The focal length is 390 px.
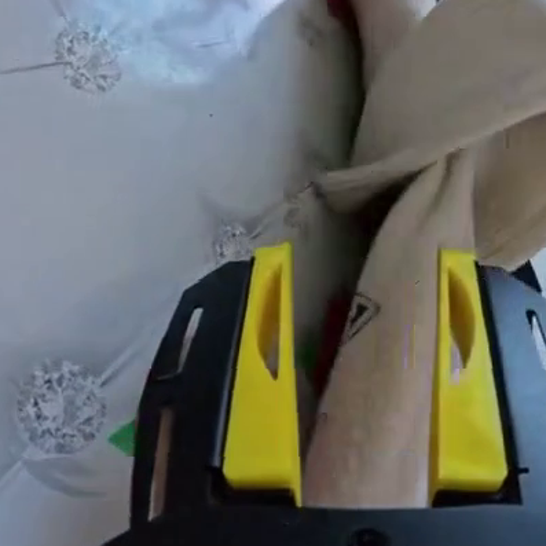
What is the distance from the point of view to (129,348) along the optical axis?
0.562ft

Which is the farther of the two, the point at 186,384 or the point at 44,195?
the point at 44,195

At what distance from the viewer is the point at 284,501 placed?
65 mm

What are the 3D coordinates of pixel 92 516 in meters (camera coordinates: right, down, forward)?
(-0.080, 0.098, 0.138)

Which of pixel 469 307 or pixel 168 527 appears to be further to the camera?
pixel 469 307

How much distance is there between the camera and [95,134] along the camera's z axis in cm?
16.5

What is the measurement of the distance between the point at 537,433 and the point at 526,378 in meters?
0.01

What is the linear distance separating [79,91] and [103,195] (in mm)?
48

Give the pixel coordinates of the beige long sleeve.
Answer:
[495,85]

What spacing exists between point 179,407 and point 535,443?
7.1cm

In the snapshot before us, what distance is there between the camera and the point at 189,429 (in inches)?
2.95

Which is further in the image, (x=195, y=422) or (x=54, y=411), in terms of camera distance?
(x=54, y=411)

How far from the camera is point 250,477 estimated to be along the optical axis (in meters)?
0.07

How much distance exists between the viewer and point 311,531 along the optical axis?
0.167ft

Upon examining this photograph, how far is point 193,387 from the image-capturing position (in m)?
0.08

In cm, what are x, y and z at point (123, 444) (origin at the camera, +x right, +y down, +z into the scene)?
(-6.8, 7.3, 15.9)

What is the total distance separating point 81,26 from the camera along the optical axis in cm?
15.3

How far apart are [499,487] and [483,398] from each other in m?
0.02
